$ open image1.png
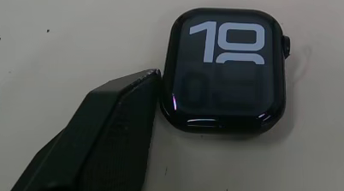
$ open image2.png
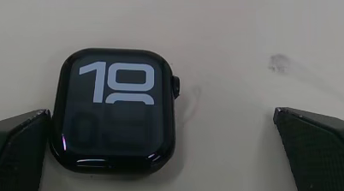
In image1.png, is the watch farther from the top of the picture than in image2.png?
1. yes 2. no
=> 2
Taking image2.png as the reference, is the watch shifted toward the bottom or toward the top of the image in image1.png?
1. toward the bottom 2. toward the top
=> 2
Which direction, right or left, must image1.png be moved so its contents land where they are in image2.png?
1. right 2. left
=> 2
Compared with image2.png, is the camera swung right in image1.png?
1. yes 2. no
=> 2
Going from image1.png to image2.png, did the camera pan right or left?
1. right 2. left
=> 1
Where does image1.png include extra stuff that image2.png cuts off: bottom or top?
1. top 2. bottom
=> 2
